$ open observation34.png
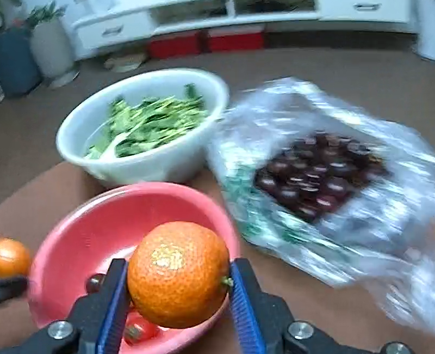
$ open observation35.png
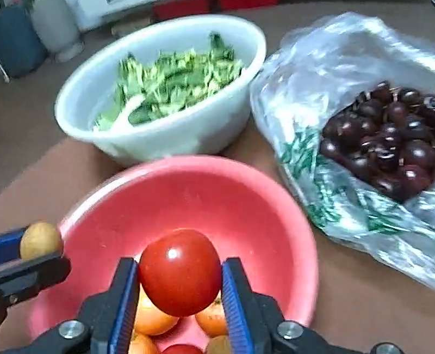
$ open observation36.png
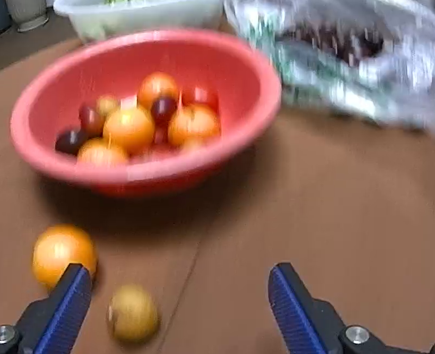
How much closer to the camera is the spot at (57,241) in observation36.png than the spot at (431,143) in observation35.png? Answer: 7.5cm.
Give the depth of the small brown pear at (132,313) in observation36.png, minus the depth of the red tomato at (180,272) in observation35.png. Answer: 3.7cm.
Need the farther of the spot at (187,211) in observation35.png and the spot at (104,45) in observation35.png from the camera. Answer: The spot at (104,45) in observation35.png.
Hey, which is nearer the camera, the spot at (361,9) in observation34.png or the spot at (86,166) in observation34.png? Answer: The spot at (86,166) in observation34.png.
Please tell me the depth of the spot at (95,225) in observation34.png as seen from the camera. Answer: About 34.0cm.
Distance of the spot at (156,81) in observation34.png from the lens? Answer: About 51.5cm.
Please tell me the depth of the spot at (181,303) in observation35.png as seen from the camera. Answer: About 10.6cm.
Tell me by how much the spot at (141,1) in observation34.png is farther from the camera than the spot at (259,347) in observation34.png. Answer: About 178.8cm.
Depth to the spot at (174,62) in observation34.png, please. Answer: About 205.1cm.
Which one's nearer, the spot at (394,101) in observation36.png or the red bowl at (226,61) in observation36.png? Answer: The spot at (394,101) in observation36.png.
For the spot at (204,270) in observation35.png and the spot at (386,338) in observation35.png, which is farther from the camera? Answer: The spot at (386,338) in observation35.png.
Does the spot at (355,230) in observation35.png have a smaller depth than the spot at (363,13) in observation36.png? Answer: Yep.
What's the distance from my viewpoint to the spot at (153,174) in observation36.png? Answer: About 16.1cm.
